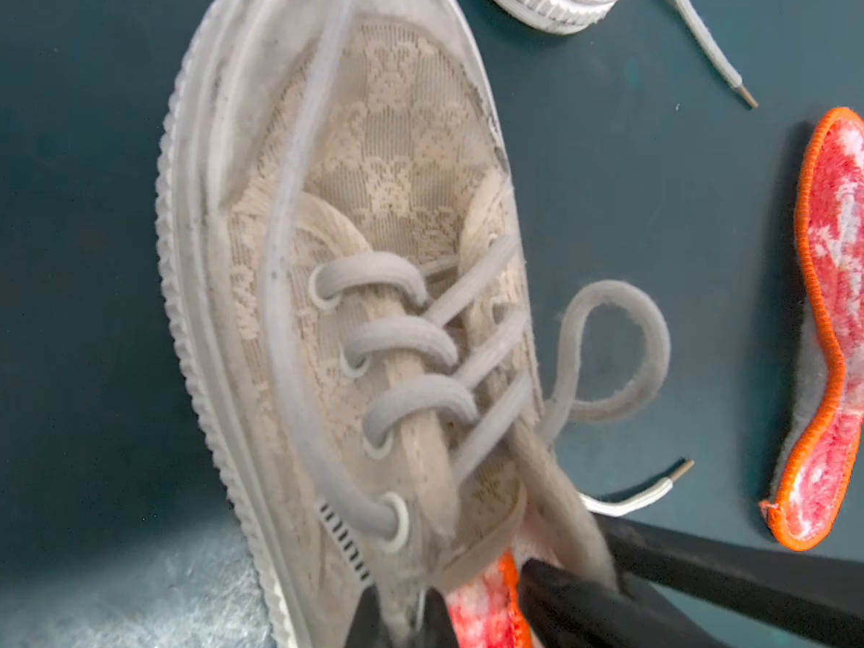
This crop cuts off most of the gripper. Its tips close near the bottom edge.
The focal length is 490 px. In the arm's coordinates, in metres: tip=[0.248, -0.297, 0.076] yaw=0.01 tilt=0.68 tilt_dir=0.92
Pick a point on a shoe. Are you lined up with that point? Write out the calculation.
Shoe: at (371, 225)
Going straight down, the gripper lands at: (310, 533)
Gap right in the picture ~ 0.001 m
Gap up in the picture ~ 0.078 m
Picture right, in the arm's axes = (cos(yaw), sin(yaw)) = (cos(0.01), sin(0.01)) = (1.000, 0.010)
Picture up, in the arm's axes = (-sin(yaw), cos(yaw)) = (-0.010, 1.000)
Move = gap right * picture right + gap up * picture up = 0.001 * (1.000, 0.010) + 0.078 * (-0.010, 1.000) = (0.000, 0.078) m
Goal = tip + move = (0.248, -0.297) + (0.000, 0.078) = (0.248, -0.219) m
Distance to move = sqrt(0.000**2 + 0.078**2) = 0.078 m
Lined up (within 0.02 m)? 0.078 >= 0.02, so no
